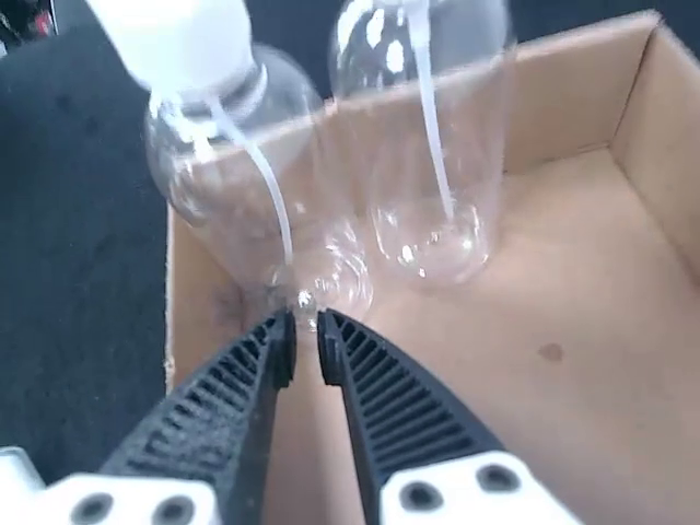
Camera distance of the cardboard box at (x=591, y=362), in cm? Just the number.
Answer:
15
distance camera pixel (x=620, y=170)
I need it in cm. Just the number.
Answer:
17
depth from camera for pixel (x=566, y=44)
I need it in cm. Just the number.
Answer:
14
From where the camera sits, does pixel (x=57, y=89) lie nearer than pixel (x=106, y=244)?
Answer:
no
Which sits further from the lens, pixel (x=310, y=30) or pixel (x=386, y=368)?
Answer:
pixel (x=310, y=30)
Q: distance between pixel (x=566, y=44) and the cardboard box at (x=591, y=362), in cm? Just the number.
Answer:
9
